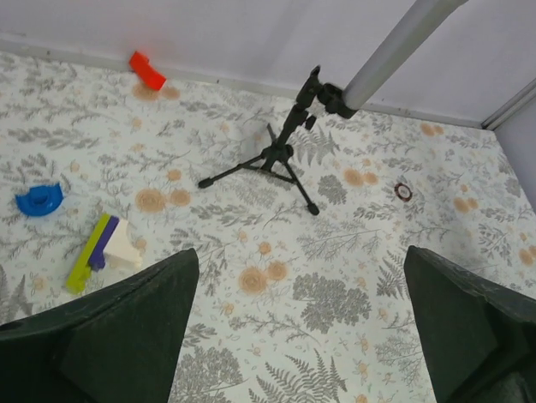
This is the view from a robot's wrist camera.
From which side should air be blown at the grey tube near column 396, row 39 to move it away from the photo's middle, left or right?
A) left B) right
A
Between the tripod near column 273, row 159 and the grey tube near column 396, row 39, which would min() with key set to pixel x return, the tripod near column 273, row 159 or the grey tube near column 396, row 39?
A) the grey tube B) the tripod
B
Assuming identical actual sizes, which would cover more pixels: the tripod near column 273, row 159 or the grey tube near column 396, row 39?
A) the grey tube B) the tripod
A
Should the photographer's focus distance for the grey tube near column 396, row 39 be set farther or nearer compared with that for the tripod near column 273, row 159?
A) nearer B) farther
A
